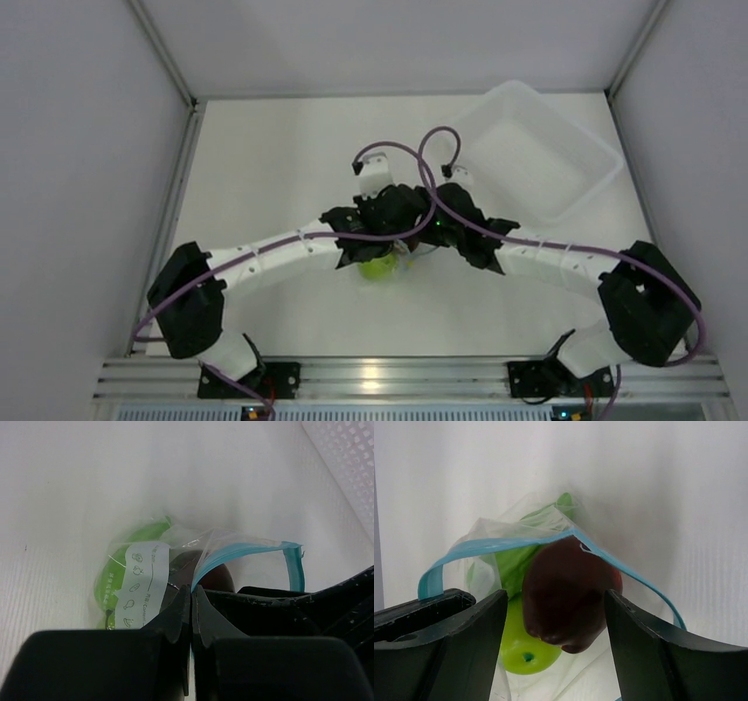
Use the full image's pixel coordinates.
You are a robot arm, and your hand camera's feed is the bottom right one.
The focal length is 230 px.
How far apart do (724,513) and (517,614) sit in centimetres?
17.4

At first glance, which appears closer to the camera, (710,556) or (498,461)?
(710,556)

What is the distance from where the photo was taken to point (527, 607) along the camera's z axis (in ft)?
0.501

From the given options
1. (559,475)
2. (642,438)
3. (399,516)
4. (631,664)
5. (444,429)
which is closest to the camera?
(631,664)

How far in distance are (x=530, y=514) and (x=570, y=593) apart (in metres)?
0.147

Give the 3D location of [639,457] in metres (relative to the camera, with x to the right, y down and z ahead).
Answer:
(0.068, -0.092, 0.197)

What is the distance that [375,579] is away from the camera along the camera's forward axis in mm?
544

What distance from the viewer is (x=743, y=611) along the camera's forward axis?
0.546 ft

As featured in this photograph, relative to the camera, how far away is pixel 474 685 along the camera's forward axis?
0.302 ft

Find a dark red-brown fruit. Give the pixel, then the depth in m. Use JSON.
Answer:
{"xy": [570, 590], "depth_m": 0.146}

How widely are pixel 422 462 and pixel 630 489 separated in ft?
1.219

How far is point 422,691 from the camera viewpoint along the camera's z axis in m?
0.061

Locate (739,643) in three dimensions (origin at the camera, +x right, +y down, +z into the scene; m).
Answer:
(0.133, 0.060, 0.170)

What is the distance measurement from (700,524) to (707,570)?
0.037 m

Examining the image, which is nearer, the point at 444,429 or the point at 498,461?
the point at 498,461

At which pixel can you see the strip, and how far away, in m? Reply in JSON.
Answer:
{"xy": [491, 546], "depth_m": 0.110}

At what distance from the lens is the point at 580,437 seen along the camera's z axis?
22.5 cm

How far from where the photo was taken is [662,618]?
0.198 meters

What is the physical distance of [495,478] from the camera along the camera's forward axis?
0.296 metres

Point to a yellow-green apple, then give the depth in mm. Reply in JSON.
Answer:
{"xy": [523, 651], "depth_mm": 182}

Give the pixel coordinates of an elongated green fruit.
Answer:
(531, 552)
